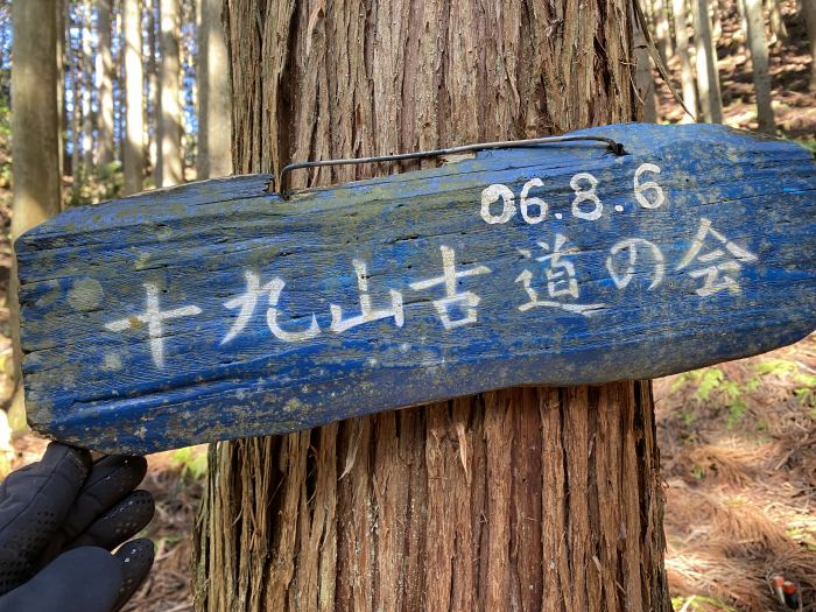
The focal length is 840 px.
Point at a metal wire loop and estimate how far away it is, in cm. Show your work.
Pixel: (455, 152)
Endpoints: (282, 170), (618, 142)
Apparent size = √((618 - 282)² + (170 - 142)²) = 337 px
Physical size ≈ 18.0 cm
Distance = focal length × physical size / apparent size = 840 × 18.0 / 337 = 44.9 cm
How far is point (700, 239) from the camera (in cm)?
45.0
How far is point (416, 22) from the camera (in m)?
0.459
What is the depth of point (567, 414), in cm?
45.6
